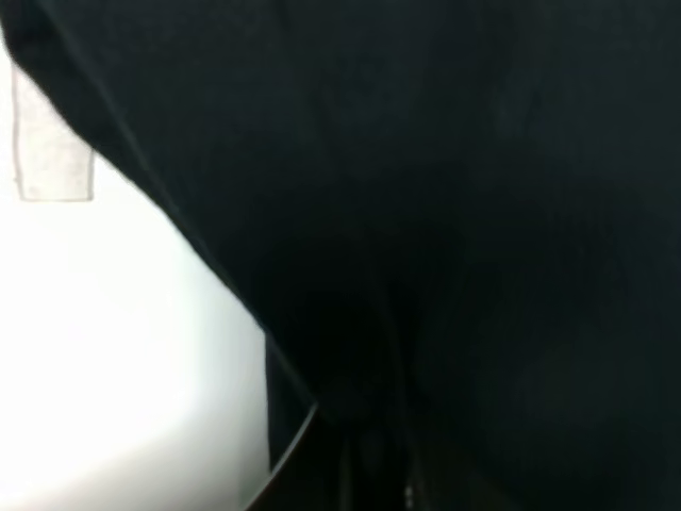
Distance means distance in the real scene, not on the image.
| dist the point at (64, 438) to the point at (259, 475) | 4.3 cm |
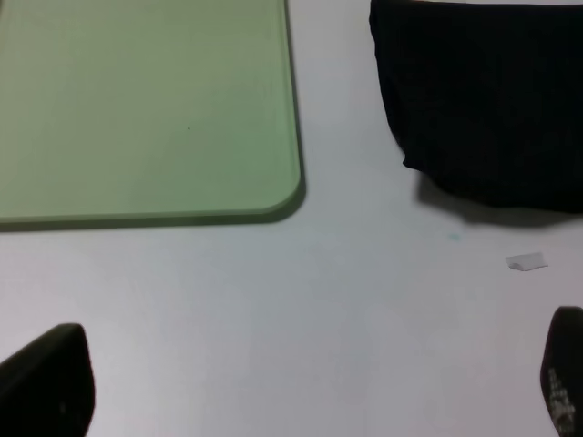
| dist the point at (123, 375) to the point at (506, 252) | 28.1 cm |
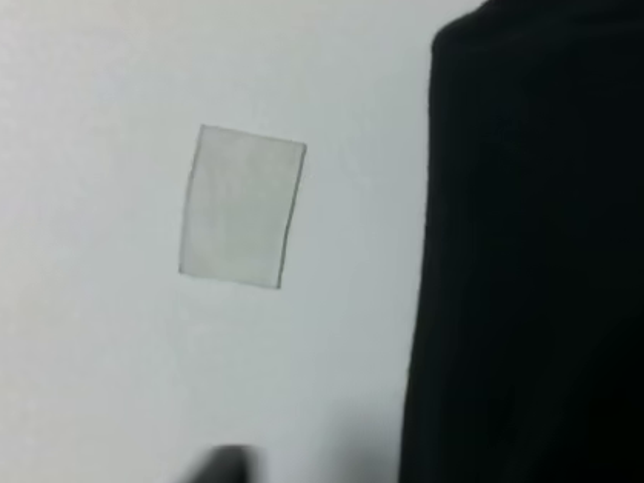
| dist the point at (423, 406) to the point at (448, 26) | 7.6 cm |
